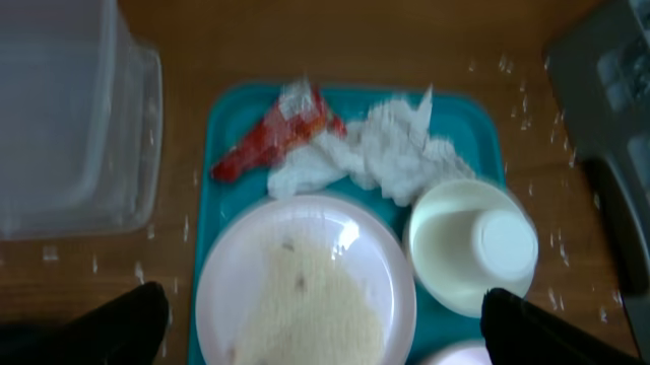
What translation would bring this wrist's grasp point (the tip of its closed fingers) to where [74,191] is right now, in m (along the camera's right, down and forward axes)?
(-0.152, -0.029, 0.103)

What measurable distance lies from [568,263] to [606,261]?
0.157 ft

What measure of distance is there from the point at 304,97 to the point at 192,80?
12.1 cm

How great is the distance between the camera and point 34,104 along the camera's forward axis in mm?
307

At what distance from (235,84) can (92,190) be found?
0.187 metres

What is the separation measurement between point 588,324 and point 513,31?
0.354m

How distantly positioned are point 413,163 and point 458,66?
0.542ft

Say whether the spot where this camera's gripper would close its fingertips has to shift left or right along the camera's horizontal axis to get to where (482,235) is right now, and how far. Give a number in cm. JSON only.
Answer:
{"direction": "right", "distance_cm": 11.9}

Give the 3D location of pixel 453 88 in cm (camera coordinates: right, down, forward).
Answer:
(14.9, -11.1, 38.6)

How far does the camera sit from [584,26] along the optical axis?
368 millimetres

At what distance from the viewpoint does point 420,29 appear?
1.324 feet

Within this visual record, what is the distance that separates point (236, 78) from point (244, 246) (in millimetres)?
179

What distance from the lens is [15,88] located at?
309 millimetres

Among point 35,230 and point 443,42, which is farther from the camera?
point 443,42

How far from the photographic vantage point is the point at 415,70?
0.386 metres

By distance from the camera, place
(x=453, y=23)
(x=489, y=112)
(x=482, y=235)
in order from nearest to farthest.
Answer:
(x=482, y=235), (x=489, y=112), (x=453, y=23)

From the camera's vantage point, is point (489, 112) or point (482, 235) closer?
point (482, 235)

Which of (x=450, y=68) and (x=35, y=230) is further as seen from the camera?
(x=450, y=68)

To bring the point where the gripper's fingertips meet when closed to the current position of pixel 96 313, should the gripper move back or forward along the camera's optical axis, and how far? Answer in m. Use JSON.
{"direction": "back", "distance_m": 0.025}

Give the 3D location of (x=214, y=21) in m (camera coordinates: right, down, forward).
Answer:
(-0.124, -0.181, 0.366)

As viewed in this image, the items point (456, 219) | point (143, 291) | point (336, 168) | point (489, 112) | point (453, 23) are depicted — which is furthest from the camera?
point (453, 23)

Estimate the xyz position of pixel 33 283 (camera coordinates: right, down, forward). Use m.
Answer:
(-0.245, 0.084, 0.273)

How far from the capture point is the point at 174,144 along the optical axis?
322 mm

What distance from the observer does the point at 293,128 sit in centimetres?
31.1

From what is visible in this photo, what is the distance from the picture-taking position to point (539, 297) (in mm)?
332

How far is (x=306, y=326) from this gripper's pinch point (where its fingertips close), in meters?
0.210

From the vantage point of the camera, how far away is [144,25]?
352mm
